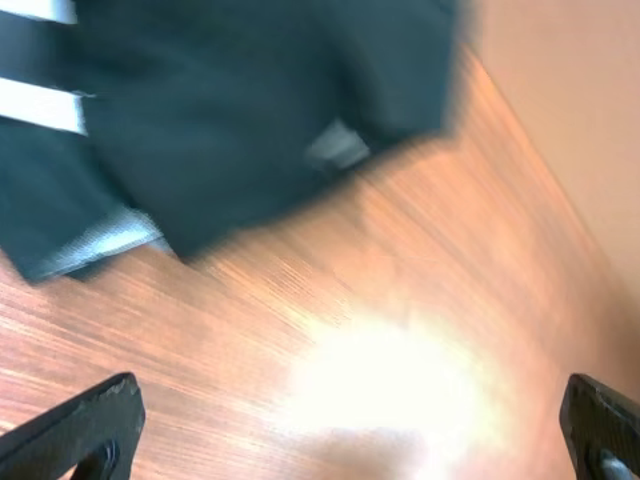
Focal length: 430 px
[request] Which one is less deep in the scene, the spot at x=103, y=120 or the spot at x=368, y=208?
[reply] the spot at x=103, y=120
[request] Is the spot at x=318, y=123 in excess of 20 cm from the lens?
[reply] nope
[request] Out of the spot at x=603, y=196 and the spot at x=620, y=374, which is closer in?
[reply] the spot at x=603, y=196
